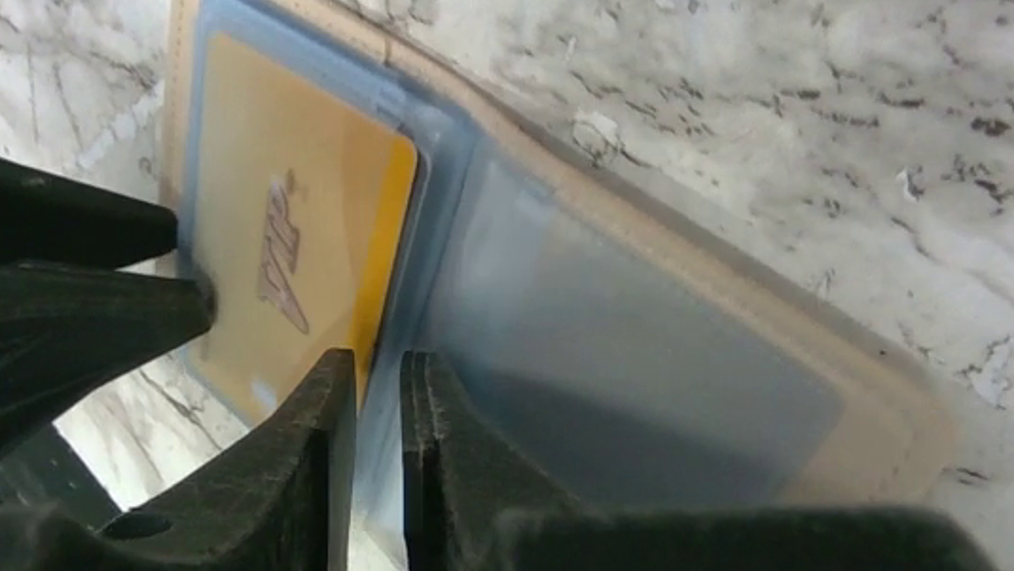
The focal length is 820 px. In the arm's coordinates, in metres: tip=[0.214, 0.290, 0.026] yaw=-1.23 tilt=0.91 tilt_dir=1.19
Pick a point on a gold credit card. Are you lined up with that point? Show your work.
Gold credit card: at (304, 167)
Where the gripper would land if lowered vertically: (433, 342)
Offset right in the image ≈ -0.026 m
Offset up in the image ≈ 0.032 m
Image right, in the arm's axes = (cos(yaw), sin(yaw)) = (cos(-1.23), sin(-1.23)) = (0.334, -0.942)
Image up, in the arm's axes = (-sin(yaw), cos(yaw)) = (0.942, 0.334)
Move = offset right × image right + offset up × image up = -0.026 × (0.334, -0.942) + 0.032 × (0.942, 0.334) = (0.021, 0.035) m
Goal = tip + move = (0.214, 0.290) + (0.021, 0.035) = (0.235, 0.325) m
Length of the move = √(0.021² + 0.035²) = 0.041 m
Lined up (within 0.02 m)? 0.041 ≥ 0.02, so no
